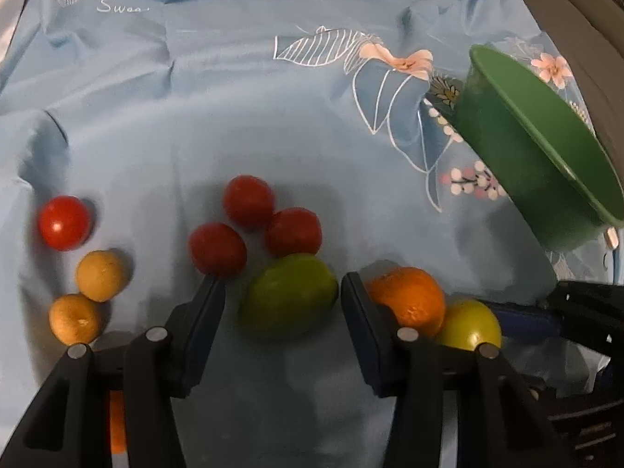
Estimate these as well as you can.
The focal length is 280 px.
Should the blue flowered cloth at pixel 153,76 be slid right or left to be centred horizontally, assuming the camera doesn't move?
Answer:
Right
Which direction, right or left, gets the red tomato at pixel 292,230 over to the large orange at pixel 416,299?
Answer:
Right
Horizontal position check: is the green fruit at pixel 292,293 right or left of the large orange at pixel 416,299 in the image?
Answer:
Left
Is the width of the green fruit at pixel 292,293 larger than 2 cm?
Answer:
Yes
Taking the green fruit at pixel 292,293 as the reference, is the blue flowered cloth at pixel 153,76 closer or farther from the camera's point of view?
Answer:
Farther
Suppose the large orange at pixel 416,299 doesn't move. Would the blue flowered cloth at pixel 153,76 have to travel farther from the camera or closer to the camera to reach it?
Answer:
Closer
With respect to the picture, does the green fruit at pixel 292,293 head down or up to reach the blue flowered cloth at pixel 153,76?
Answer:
Up
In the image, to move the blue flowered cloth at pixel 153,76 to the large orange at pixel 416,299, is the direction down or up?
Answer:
Down
